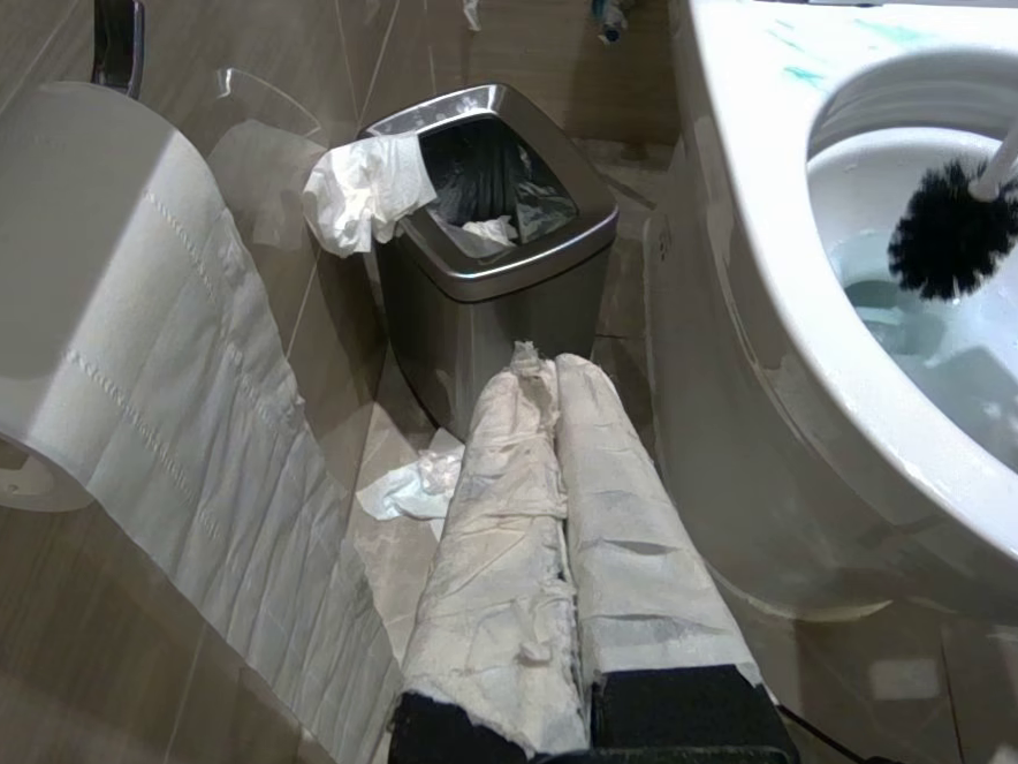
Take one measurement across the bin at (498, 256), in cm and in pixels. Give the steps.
Actual span ≈ 22.3 cm
Edges: (380, 279), (613, 235)
Span in pixels = √((613 − 380)² + (279 − 235)²) = 237 px
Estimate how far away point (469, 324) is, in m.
0.655
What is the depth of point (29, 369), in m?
0.171
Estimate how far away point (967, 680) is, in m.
0.739
